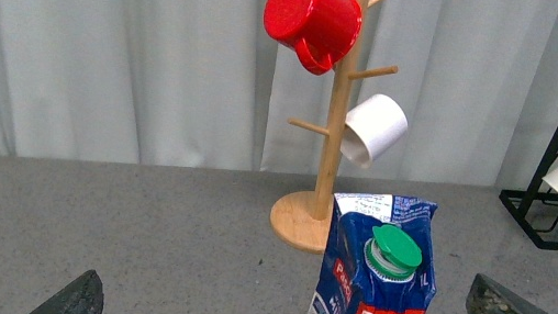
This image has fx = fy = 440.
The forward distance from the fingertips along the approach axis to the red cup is 13.4 in.
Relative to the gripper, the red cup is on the right.
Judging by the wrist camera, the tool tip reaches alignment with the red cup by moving up.
